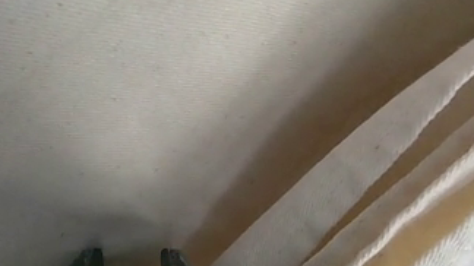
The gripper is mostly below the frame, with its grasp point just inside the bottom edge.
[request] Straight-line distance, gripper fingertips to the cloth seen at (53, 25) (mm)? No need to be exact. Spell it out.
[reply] sixty-nine millimetres
